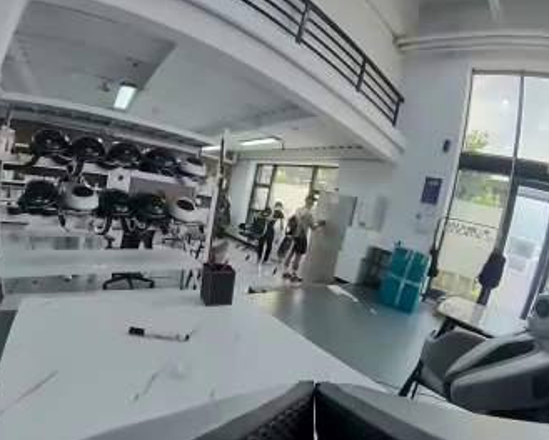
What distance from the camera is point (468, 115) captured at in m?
3.672

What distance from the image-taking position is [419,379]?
0.970 meters

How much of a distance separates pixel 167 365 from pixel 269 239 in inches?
188.55

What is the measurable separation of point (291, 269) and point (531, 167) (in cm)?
468.7

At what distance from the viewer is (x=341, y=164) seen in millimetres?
5310

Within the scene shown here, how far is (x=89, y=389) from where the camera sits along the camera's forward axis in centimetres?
33.2

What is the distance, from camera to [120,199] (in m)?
2.111

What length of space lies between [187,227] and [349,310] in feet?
7.191

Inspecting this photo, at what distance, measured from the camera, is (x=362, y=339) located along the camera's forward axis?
87.86 inches

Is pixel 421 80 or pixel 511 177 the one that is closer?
pixel 511 177

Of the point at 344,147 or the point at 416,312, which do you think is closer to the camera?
the point at 416,312

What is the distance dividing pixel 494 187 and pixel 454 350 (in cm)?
395.7

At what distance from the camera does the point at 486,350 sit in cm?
15.3

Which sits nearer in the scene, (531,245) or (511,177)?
(531,245)

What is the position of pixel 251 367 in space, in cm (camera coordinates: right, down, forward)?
(-5.8, 31.5, 48.8)

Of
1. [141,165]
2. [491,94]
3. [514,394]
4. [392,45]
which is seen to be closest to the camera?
[514,394]

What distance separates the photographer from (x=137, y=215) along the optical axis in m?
2.104

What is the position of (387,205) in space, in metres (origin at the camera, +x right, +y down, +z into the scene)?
(2.095, -0.307, 4.423)

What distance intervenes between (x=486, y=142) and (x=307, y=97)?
3240 mm

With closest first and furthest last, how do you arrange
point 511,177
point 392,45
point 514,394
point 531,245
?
point 514,394 → point 531,245 → point 511,177 → point 392,45

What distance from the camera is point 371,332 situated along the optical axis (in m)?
2.420

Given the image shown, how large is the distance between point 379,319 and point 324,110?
2711 millimetres

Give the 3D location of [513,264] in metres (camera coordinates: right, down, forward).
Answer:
(3.717, 0.572, 2.887)
